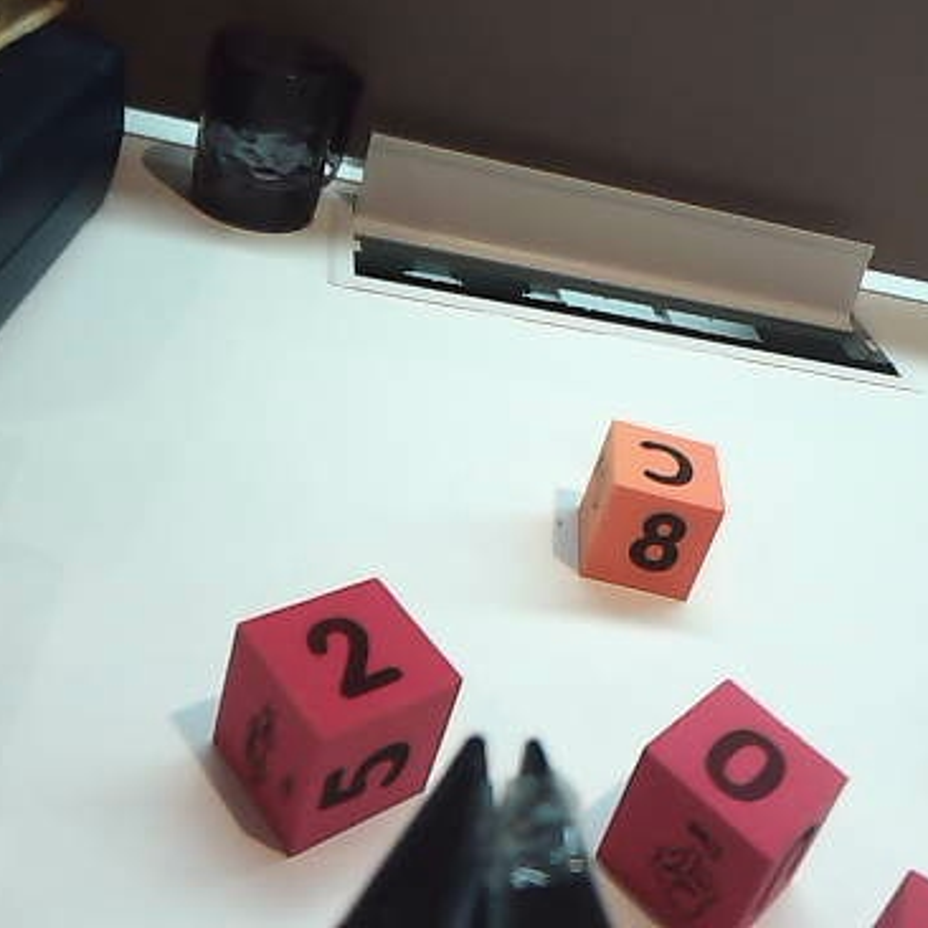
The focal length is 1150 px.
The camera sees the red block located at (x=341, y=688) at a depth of 0.341 meters.
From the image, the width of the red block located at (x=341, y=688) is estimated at 0.074 meters.
